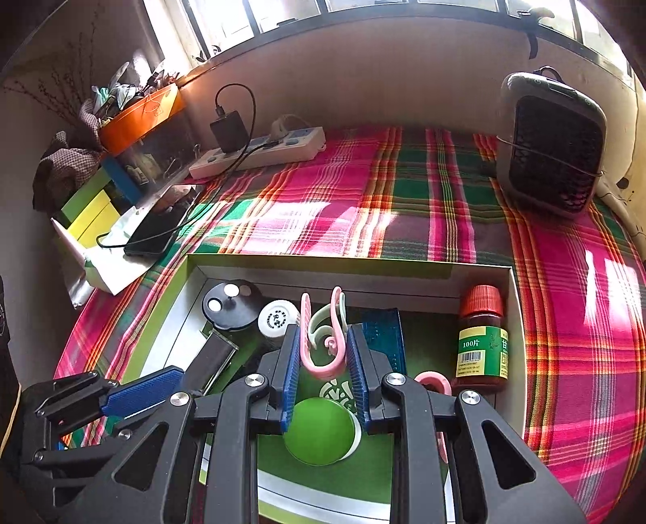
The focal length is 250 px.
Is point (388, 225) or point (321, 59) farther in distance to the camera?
point (321, 59)

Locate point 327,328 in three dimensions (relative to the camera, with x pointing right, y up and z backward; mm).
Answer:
(3, -30, -127)

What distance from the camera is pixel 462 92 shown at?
0.256 metres

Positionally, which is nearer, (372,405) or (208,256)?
(372,405)

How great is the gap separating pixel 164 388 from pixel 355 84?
0.451 meters

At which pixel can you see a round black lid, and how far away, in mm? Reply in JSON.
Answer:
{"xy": [230, 304], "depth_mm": 167}

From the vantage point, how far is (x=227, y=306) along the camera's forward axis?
0.545ft

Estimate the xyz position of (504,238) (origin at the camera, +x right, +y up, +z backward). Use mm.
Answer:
(157, 28, -169)

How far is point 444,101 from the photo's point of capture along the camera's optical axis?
28.3 cm

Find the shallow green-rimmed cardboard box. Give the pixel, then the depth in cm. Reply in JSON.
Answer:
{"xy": [404, 270], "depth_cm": 14.1}

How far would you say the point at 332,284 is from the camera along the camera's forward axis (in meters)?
0.166

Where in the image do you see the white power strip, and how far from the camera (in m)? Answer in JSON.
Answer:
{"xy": [259, 155], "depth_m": 0.342}

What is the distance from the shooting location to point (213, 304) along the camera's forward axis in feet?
0.539

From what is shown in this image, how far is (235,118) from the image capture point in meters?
0.343

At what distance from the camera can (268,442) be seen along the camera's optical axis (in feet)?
0.394

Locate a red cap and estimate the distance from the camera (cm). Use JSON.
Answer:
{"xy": [482, 302], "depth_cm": 11.2}

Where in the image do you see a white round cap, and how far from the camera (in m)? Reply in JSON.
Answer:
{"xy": [277, 319], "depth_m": 0.150}

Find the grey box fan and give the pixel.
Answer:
(553,141)

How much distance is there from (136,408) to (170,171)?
56.5 cm

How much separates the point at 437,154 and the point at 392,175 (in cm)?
8.3

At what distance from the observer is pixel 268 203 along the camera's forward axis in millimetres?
278

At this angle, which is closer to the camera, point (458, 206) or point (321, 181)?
point (458, 206)

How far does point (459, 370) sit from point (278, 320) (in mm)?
107
